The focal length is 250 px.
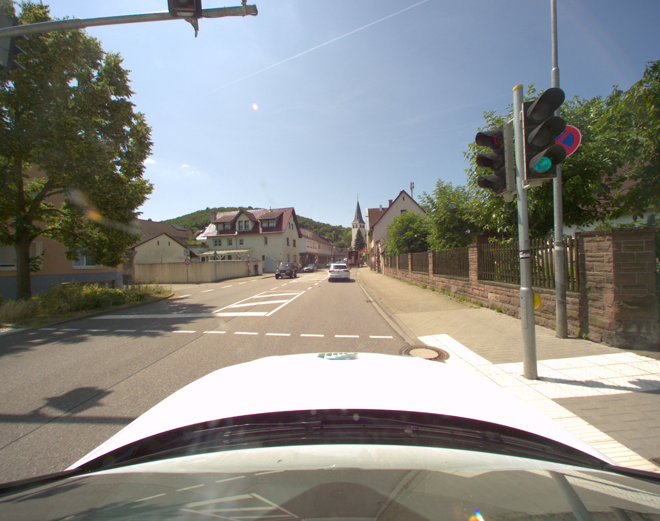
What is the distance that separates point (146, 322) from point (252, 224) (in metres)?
38.2

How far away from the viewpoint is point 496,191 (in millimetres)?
3357

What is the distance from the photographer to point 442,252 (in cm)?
1028

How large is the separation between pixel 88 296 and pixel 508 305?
1276 cm

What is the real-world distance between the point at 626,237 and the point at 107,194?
1340cm

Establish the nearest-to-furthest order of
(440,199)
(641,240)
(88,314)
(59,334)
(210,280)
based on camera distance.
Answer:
(641,240) → (59,334) → (88,314) → (440,199) → (210,280)

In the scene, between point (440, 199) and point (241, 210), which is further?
point (241, 210)

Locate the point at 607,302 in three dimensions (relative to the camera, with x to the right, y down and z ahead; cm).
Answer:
(418, 65, 378)

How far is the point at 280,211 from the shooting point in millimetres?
45816

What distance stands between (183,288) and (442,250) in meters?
18.5

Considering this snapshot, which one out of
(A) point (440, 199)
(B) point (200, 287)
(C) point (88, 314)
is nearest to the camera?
(C) point (88, 314)

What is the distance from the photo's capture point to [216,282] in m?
23.6

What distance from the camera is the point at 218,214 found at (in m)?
48.1

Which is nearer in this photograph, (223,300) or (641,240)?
(641,240)

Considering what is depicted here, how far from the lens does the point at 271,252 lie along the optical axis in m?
42.1

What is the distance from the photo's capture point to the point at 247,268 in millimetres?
30527

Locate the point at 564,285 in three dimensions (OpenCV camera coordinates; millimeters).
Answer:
(4344, 500, 4660)

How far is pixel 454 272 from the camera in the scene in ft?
30.3

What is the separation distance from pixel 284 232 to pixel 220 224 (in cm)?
1270

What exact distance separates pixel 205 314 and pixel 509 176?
8.04 metres

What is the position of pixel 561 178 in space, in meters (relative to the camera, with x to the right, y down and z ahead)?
(4.79, -1.68, 5.22)

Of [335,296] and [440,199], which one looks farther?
[335,296]

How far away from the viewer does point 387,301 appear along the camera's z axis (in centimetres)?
906
